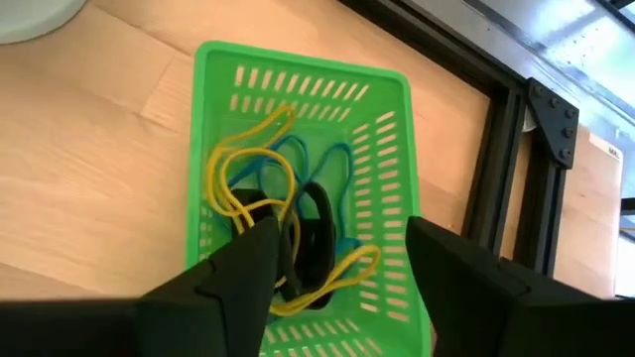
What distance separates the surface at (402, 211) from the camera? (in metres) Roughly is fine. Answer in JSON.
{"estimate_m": 0.18}

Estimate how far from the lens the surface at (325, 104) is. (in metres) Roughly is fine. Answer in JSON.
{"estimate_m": 0.20}

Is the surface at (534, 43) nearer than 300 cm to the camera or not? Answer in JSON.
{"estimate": true}

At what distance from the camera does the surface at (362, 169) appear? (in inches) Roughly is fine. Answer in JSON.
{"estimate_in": 8}

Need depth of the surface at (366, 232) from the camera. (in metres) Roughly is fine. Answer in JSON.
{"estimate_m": 0.20}

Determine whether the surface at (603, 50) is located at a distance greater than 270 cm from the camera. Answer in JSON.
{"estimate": false}

